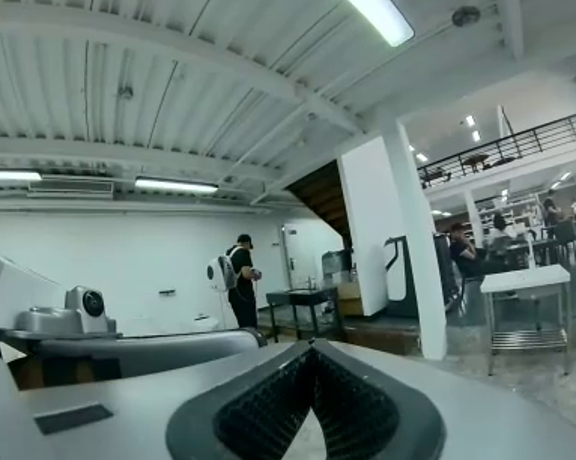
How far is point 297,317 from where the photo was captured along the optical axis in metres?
3.35

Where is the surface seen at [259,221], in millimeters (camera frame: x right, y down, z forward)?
(-644, -185, 5108)

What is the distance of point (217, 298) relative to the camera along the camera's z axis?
4302 mm

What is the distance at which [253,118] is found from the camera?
239.5cm

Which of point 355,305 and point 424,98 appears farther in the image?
point 355,305

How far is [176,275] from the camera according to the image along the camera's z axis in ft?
12.94

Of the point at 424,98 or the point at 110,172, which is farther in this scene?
the point at 110,172

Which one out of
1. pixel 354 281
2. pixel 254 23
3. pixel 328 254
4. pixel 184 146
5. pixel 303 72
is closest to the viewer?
pixel 254 23

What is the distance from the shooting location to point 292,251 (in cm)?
519.8

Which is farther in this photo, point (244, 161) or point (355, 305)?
point (244, 161)

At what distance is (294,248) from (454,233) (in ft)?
11.18

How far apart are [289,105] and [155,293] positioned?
3.65 meters

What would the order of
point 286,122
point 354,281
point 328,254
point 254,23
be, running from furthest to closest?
point 328,254 → point 354,281 → point 286,122 → point 254,23

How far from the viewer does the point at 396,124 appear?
221.3 cm

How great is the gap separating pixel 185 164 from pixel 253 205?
2.04m

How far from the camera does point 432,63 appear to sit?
164.8cm

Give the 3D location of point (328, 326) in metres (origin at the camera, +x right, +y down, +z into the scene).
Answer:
(0.529, 1.302, 2.873)

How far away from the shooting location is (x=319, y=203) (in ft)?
14.25

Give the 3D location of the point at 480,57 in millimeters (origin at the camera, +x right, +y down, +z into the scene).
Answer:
(1844, -1711, 1449)

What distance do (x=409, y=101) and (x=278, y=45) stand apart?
4.946ft

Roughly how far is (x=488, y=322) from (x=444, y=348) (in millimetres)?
615

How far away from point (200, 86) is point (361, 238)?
2.48m

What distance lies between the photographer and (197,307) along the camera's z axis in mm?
4058
